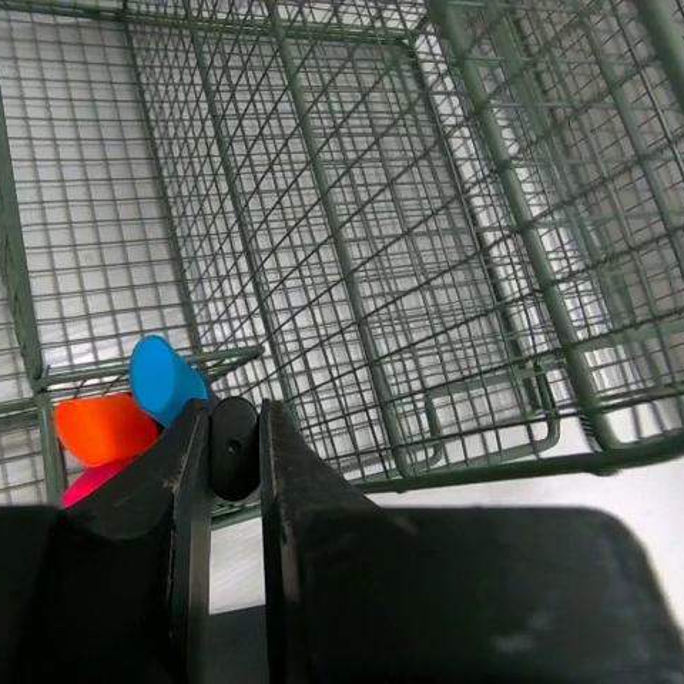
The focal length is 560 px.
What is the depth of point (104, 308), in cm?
28.2
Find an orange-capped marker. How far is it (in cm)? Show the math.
Pixel: (106, 431)
Endpoints: (103, 397), (110, 462)
Span in pixels = sqrt((110 - 103)^2 + (462 - 397)^2) = 65 px
True span: about 2.2 cm
Depth = focal length * true span / span in pixels = 560 * 2.2 / 65 = 19.0 cm
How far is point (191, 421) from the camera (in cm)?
12.3
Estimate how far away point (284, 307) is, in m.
0.321
